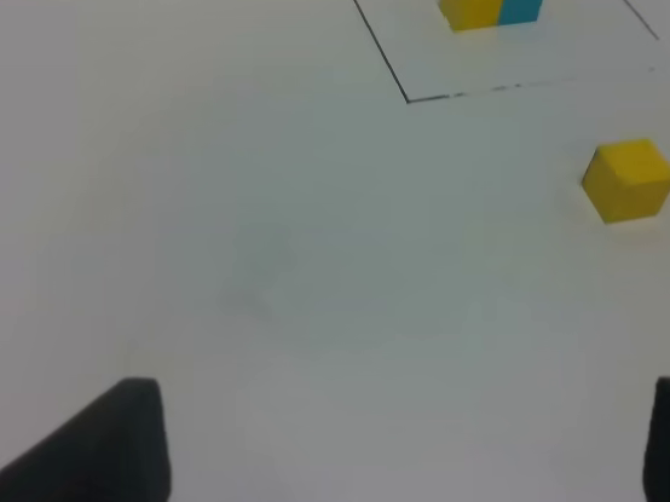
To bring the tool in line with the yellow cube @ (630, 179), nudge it right.
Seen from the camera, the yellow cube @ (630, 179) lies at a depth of 0.466 metres.
